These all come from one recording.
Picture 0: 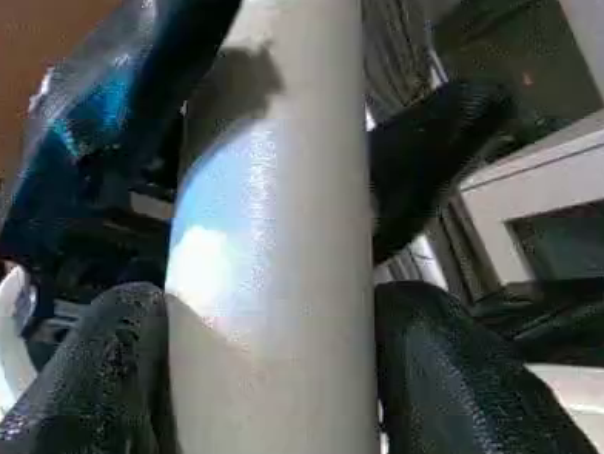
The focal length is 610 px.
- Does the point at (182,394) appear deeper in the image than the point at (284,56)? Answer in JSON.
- {"answer": false}
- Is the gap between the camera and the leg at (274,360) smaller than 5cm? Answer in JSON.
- {"answer": false}
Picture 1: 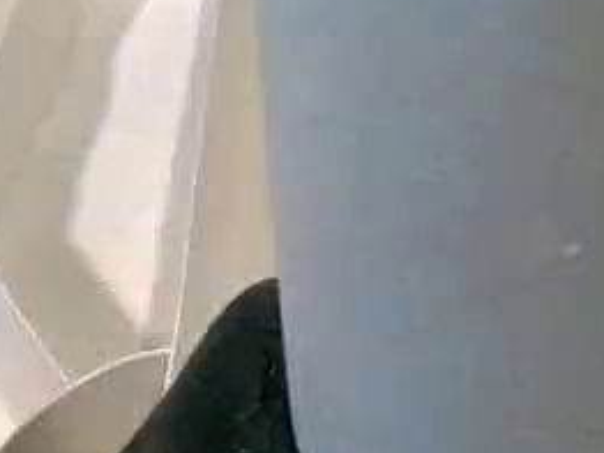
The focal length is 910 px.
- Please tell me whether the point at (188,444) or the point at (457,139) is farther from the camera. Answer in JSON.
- {"answer": "point at (188,444)"}
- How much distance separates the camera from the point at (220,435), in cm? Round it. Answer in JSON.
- {"answer_cm": 7}
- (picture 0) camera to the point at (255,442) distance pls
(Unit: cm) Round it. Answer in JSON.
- {"answer_cm": 8}
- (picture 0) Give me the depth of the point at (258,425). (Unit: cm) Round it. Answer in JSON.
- {"answer_cm": 9}
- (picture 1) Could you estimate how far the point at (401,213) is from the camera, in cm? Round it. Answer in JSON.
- {"answer_cm": 5}
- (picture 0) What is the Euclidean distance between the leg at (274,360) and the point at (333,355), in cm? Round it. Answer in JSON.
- {"answer_cm": 1}
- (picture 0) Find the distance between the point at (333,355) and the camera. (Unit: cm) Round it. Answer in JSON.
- {"answer_cm": 9}
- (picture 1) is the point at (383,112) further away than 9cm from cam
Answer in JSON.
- {"answer": false}
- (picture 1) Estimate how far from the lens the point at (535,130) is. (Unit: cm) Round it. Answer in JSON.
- {"answer_cm": 5}
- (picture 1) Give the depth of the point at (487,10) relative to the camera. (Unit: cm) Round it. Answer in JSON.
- {"answer_cm": 4}
